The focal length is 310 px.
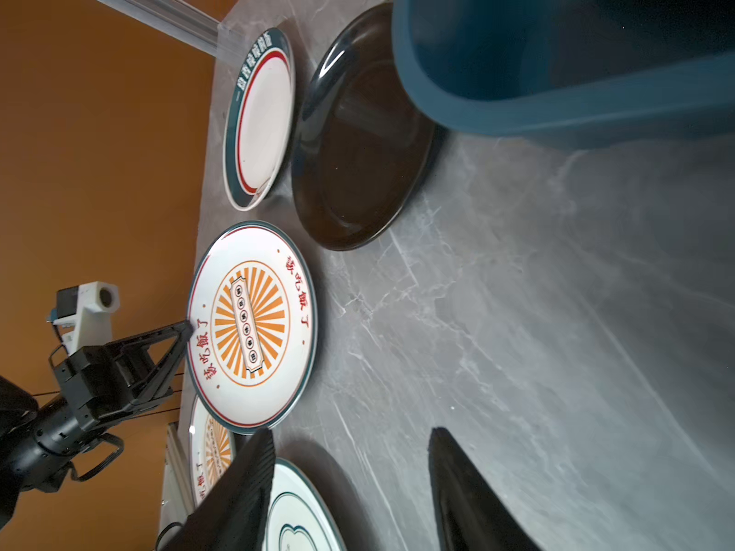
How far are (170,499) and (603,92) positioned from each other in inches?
31.71

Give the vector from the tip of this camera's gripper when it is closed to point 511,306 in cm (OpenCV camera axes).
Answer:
(7.3, -3.5, 5.3)

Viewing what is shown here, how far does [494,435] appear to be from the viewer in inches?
5.98

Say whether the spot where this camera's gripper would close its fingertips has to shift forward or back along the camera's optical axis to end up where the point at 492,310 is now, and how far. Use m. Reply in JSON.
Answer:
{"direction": "forward", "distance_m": 0.059}

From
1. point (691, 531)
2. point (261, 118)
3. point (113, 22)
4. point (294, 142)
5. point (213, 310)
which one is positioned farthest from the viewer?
point (113, 22)

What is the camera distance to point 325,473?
9.57 inches

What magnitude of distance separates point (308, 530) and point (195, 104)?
0.633 metres

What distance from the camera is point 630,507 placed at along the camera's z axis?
11.7 centimetres

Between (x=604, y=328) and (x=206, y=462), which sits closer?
(x=604, y=328)

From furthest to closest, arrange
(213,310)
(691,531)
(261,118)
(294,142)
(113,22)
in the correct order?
(113,22)
(261,118)
(213,310)
(294,142)
(691,531)

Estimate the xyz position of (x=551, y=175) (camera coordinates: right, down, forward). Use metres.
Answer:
(0.079, -0.041, 0.138)

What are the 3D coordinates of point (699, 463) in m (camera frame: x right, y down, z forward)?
(0.105, 0.055, 0.106)

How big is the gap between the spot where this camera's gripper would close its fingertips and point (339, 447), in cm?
15.5

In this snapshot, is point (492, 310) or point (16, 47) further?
point (16, 47)

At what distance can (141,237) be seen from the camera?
522 mm

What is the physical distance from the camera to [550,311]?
5.38 inches

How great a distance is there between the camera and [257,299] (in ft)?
0.958

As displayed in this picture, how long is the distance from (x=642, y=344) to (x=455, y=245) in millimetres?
83

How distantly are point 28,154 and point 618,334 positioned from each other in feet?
2.252

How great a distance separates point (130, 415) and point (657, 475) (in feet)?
1.287

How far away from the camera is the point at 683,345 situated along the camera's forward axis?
10.9cm

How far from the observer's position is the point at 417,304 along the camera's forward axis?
0.611 feet

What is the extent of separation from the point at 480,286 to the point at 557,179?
0.180 feet

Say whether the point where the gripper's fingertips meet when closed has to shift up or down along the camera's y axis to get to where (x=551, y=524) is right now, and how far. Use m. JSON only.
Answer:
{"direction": "down", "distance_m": 0.047}

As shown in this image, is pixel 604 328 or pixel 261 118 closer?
pixel 604 328

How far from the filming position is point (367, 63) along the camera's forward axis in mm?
216

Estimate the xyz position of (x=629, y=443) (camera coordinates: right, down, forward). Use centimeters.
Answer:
(9.3, 5.6, 11.8)
